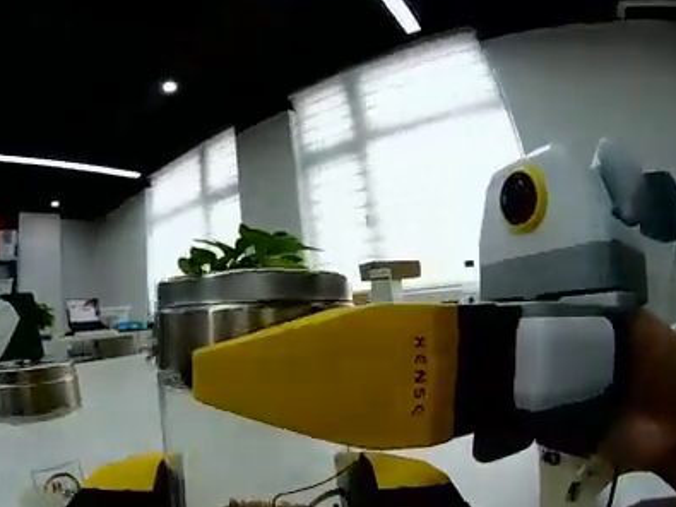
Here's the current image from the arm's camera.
What's the extra depth of pixel x=221, y=196 beyond the white table at x=103, y=405? No need to be exact.
Answer: Around 10 feet
Which is further off, pixel x=423, y=146 or pixel x=43, y=286?
Answer: Pixel x=43, y=286
How far does pixel x=397, y=141 lie from the point of view of this shot? No need to be exact.
Answer: Around 8 feet
